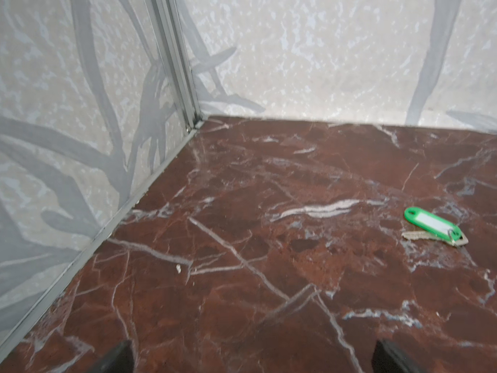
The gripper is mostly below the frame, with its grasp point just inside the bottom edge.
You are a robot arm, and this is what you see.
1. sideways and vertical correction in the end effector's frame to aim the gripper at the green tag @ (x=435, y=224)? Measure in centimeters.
The in-plane displacement from the gripper axis to the green tag @ (x=435, y=224) amounts to 17.7 centimeters to the right and 2.5 centimeters down.
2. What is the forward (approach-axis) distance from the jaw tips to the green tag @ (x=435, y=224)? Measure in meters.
The green tag @ (x=435, y=224) lies ahead of the gripper tips, along the gripper axis, by 0.143 meters.
